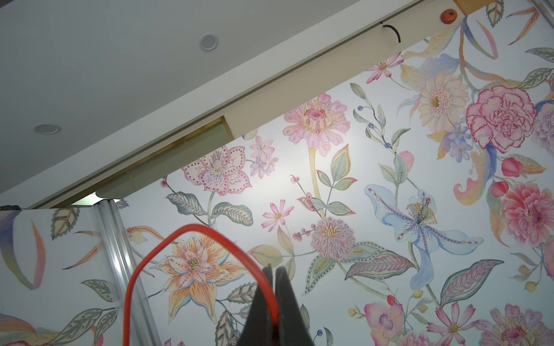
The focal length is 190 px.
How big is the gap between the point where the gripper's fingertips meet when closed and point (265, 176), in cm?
37.9

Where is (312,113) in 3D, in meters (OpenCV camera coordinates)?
(0.096, -0.130, 0.492)

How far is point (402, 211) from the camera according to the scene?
1.477 ft

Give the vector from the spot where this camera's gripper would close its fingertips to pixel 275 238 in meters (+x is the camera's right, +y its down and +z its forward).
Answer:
(0.002, 0.102, 0.360)

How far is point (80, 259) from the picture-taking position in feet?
1.336

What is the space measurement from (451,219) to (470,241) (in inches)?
2.20

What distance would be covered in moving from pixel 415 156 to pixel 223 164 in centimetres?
46.5

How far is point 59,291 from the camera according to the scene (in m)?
0.353

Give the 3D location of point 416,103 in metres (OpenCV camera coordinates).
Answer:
(0.357, -0.154, 0.487)

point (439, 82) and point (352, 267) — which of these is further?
point (439, 82)

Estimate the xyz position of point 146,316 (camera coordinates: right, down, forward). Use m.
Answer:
(-0.301, 0.326, 0.454)

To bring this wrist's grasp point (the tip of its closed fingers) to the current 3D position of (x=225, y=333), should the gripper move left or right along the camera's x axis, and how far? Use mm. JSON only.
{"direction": "left", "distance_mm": 111}

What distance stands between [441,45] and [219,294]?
0.810m

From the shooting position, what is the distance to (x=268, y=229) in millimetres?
458

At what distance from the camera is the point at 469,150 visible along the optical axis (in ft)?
1.518

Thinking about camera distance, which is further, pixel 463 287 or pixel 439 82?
pixel 439 82

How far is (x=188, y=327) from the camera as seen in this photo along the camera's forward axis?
0.452m

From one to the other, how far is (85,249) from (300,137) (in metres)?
0.534

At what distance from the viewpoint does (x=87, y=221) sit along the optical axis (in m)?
0.446

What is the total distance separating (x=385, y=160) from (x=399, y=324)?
33.6 centimetres

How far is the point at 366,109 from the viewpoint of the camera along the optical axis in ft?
1.611

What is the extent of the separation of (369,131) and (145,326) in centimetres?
68.5

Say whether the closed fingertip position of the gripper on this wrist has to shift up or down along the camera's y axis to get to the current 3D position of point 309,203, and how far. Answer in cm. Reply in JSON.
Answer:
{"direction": "down", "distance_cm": 2.6}

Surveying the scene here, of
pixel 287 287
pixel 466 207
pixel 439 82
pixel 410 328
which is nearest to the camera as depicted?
pixel 287 287

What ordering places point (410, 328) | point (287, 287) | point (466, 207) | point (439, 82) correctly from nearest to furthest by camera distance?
point (287, 287)
point (410, 328)
point (466, 207)
point (439, 82)

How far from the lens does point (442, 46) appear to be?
504mm

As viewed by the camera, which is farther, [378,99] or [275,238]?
[378,99]
